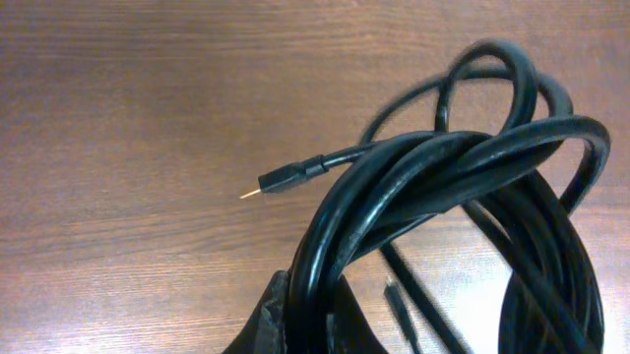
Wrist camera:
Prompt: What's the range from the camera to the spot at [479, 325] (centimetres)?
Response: ~28.4 centimetres.

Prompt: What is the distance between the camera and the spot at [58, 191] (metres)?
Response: ~0.268 metres.

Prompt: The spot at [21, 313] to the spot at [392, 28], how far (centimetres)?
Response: ~40.3 centimetres.

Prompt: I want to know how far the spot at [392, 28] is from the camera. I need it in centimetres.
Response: ~29.8 centimetres.

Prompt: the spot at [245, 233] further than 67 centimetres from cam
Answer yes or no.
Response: No.

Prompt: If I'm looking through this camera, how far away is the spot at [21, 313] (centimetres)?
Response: ~25.9 centimetres.

